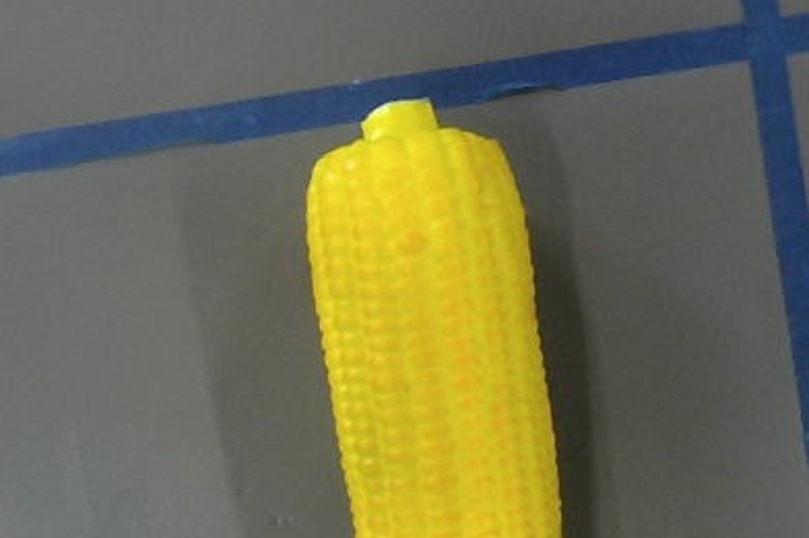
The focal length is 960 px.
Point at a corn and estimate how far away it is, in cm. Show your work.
Pixel: (422, 277)
Endpoints: (354, 516), (556, 489)
Apparent size = sqrt((556 - 354)^2 + (516 - 489)^2) = 204 px
True size: about 4.5 cm
Distance from the camera = focal length * true size / apparent size = 960 * 4.5 / 204 = 21.2 cm
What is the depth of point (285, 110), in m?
0.239
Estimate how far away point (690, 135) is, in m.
0.242
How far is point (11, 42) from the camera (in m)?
0.236
